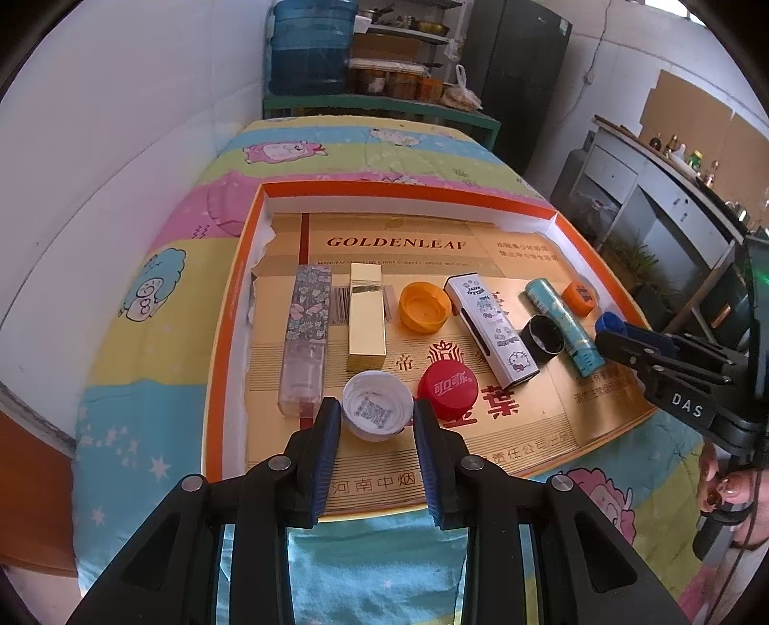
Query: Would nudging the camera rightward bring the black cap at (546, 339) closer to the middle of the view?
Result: yes
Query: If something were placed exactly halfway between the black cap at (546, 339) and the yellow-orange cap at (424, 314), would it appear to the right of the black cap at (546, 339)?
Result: no
